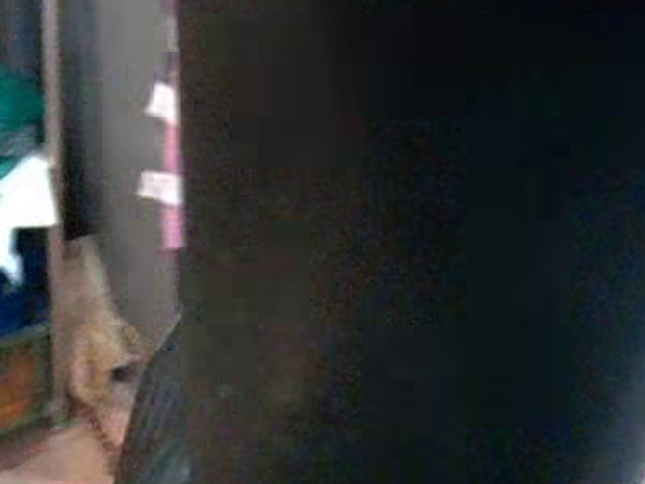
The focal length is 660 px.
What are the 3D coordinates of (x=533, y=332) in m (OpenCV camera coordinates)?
(0.021, 0.009, 0.071)

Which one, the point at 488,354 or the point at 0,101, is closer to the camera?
the point at 488,354

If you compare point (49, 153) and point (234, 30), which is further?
point (49, 153)

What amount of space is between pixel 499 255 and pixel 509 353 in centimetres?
1.1

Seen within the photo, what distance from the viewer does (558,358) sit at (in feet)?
0.239

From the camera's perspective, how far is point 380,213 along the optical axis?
67mm

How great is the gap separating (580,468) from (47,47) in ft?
2.760

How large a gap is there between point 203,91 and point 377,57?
0.018m

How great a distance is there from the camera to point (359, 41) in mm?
61

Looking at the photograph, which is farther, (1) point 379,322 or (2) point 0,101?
(2) point 0,101

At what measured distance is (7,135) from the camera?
33.89 inches

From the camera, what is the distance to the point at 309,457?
72 millimetres

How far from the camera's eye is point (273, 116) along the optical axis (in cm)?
6.4

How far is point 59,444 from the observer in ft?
3.536

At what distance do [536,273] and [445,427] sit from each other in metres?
0.019

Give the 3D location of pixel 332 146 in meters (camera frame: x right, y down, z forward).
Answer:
(0.001, -0.009, 0.065)

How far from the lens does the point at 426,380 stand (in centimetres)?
7.2

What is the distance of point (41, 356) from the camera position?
37.04 inches

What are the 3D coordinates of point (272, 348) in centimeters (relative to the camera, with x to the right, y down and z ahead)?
(-0.6, 1.2, 7.5)
